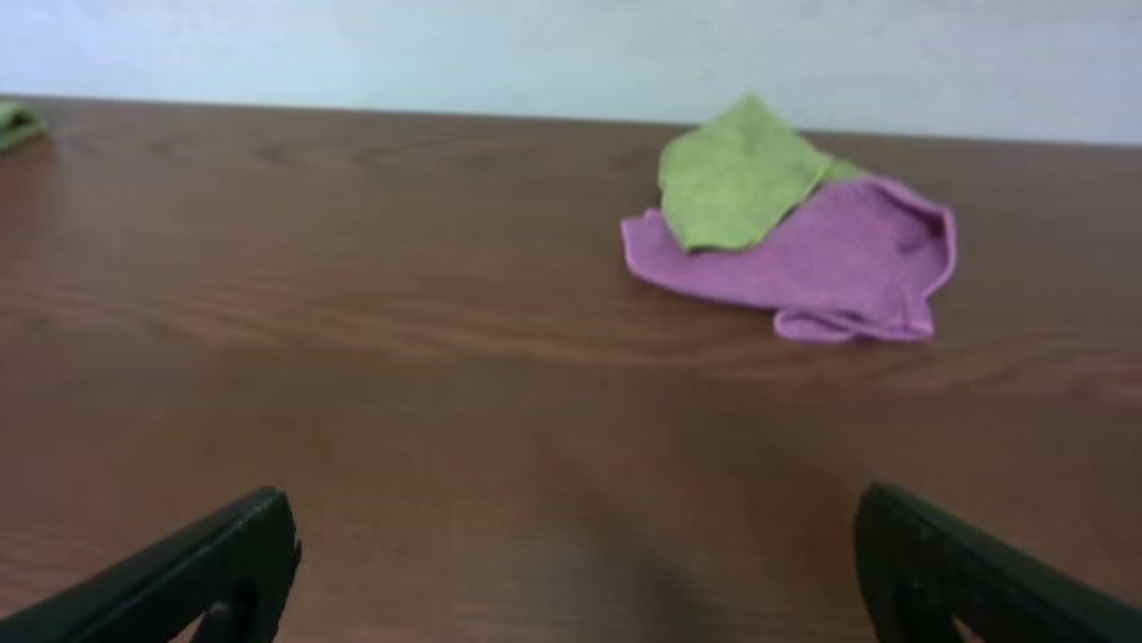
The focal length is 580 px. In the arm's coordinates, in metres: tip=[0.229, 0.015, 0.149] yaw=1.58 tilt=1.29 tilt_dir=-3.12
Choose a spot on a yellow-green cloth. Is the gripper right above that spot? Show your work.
Yellow-green cloth: pixel (743, 168)
Spot straight below the gripper: below the image
Gap right in the image ~ 0.129 m
Gap up in the image ~ 0.362 m
Image right, in the arm's axes = (cos(yaw), sin(yaw)) = (cos(1.58), sin(1.58)) = (-0.009, 1.000)
Image up, in the arm's axes = (-sin(yaw), cos(yaw)) = (-1.000, -0.009)
Move = gap right * image right + gap up * image up = 0.129 * (-0.009, 1.000) + 0.362 * (-1.000, -0.009) = (-0.363, 0.126) m
New position = tip + move = (0.229, 0.015) + (-0.363, 0.126) = (-0.134, 0.141) m
Distance to move = sqrt((-0.363)**2 + 0.126**2) = 0.384 m
Lined up (within 0.02 m)? 0.384 >= 0.02, so no
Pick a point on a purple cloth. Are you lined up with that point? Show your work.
Purple cloth: pixel (846, 268)
Spot straight below the gripper: below the image
Gap right in the image ~ 0.160 m
Gap up in the image ~ 0.228 m
Image right, in the arm's axes = (cos(yaw), sin(yaw)) = (cos(1.58), sin(1.58)) = (-0.009, 1.000)
Image up, in the arm's axes = (-sin(yaw), cos(yaw)) = (-1.000, -0.009)
Move = gap right * image right + gap up * image up = 0.160 * (-0.009, 1.000) + 0.228 * (-1.000, -0.009) = (-0.229, 0.158) m
New position = tip + move = (0.229, 0.015) + (-0.229, 0.158) = (0.000, 0.173) m
Distance to move = sqrt((-0.229)**2 + 0.158**2) = 0.278 m
Lined up (within 0.02 m)? 0.278 >= 0.02, so no
